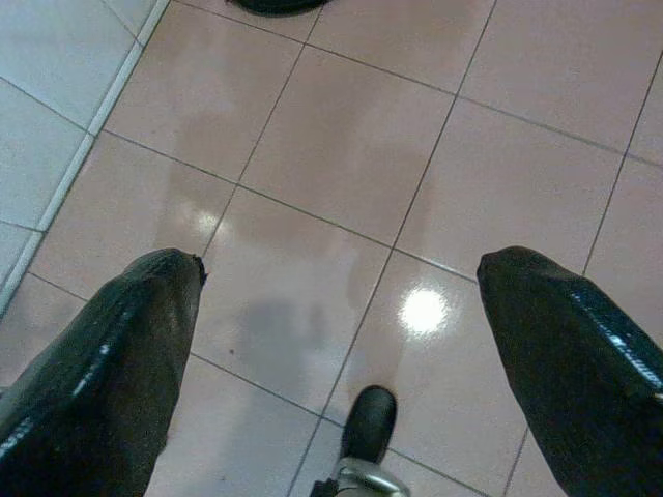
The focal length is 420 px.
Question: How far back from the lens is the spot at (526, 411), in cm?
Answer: Around 8.2 cm

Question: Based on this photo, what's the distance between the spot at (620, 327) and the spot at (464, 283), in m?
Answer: Around 0.620 m

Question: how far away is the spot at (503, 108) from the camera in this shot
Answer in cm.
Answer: Around 70.5 cm

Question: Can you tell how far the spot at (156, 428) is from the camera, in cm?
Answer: Around 7.6 cm

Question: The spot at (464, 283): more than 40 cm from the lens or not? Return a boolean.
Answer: True

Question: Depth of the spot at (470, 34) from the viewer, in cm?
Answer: Around 73.5 cm

